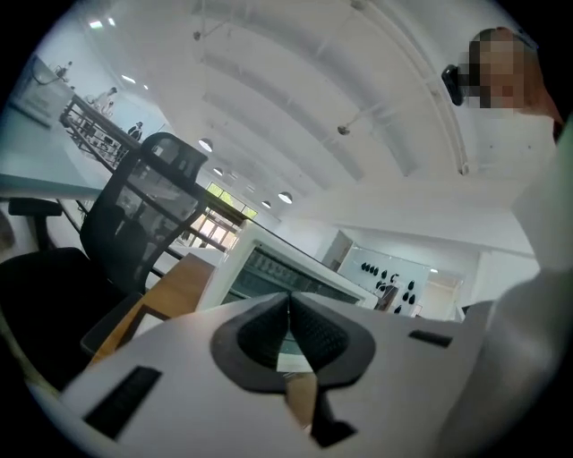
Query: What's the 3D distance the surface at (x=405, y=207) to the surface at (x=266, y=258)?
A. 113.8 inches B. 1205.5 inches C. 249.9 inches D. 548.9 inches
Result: A. 113.8 inches
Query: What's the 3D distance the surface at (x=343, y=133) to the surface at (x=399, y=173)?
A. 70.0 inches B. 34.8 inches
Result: A. 70.0 inches
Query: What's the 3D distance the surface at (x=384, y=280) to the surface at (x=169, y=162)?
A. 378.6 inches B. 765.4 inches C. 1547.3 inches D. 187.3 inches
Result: D. 187.3 inches
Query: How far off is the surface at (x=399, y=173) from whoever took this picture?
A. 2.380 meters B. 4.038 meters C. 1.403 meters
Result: A. 2.380 meters
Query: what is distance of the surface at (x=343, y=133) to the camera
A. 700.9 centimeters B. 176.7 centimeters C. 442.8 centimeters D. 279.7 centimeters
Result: B. 176.7 centimeters
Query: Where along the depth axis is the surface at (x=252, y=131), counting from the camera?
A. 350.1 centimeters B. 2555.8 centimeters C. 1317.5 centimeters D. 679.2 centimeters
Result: A. 350.1 centimeters
